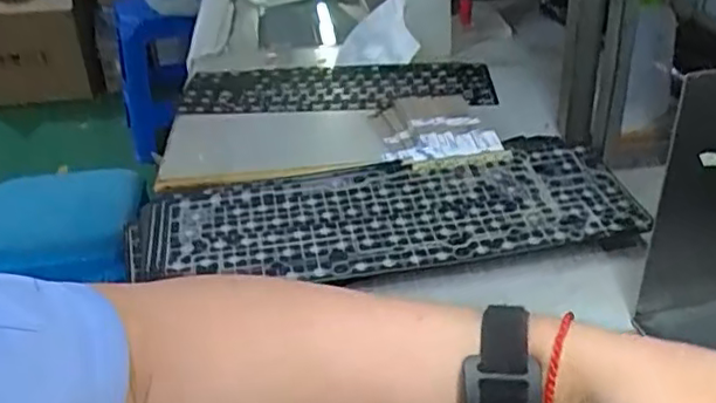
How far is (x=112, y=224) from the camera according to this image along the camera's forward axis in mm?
1221

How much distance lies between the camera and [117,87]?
2.334 meters

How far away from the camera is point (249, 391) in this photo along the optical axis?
0.351m

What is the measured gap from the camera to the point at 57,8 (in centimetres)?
240.5

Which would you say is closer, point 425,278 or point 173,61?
point 425,278

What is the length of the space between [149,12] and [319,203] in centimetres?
155.8

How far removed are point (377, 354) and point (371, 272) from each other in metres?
0.141

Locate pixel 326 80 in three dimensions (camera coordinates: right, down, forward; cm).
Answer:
(-3.5, -13.6, 79.0)

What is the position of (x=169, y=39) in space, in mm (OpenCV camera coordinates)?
(-496, -425, 1845)

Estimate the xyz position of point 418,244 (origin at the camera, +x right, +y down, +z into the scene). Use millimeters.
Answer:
(43, 30, 501)

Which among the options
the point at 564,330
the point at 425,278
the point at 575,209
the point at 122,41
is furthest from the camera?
the point at 122,41

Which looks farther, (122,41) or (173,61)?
(122,41)

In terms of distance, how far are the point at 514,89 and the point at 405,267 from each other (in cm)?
37.7

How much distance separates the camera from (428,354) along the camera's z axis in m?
0.336

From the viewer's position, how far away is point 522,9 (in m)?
1.012

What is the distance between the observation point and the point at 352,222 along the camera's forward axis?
51.8 centimetres

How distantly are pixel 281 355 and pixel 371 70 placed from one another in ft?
1.672

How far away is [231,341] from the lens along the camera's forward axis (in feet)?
1.155

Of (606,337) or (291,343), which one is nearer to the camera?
(606,337)

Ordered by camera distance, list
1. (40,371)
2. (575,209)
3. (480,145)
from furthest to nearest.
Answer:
(480,145)
(575,209)
(40,371)

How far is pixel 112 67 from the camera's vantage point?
7.650 ft

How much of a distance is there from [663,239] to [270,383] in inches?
10.20

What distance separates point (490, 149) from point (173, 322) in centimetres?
32.7
